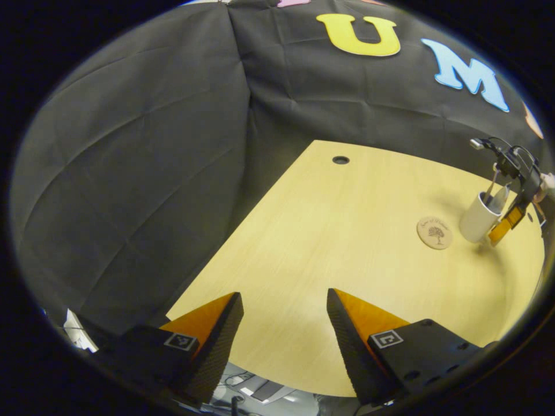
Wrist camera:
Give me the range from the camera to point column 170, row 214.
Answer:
696 millimetres
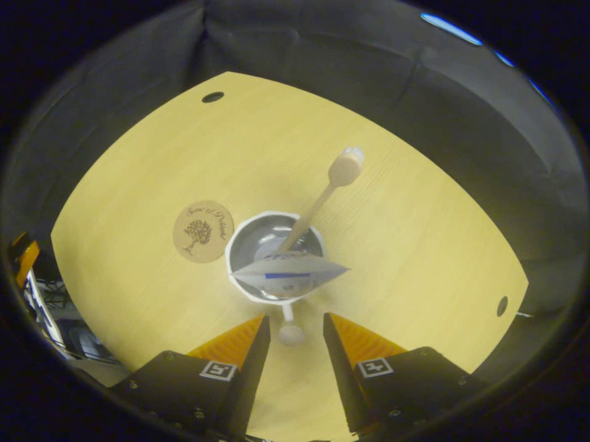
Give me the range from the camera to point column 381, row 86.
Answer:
278 millimetres
